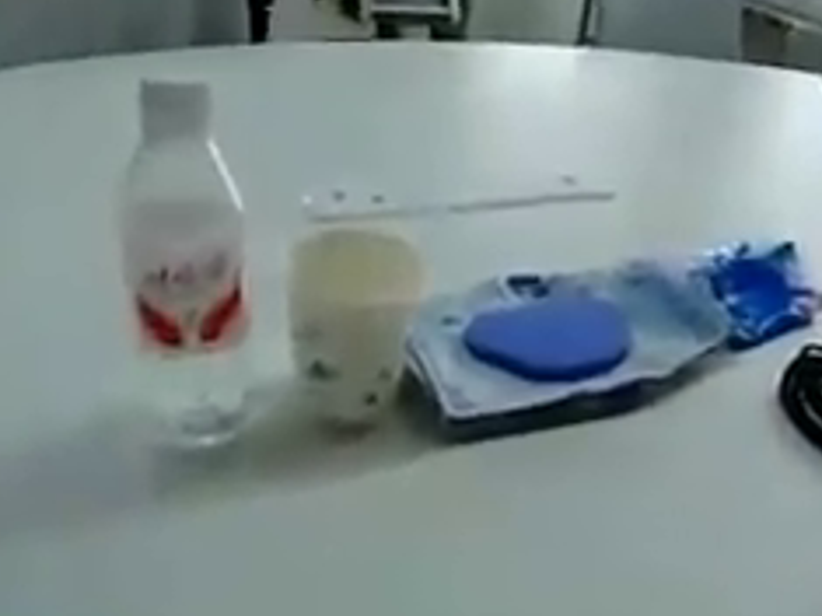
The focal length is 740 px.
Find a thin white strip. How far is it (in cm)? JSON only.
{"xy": [449, 201], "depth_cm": 62.5}
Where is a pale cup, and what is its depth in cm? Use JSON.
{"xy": [355, 323], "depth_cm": 33.3}
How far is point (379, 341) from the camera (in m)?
0.344
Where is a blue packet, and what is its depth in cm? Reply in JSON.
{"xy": [760, 288], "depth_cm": 55.3}
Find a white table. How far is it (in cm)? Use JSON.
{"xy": [515, 589], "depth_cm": 30.3}
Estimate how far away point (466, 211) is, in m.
0.609
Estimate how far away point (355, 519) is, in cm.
32.1
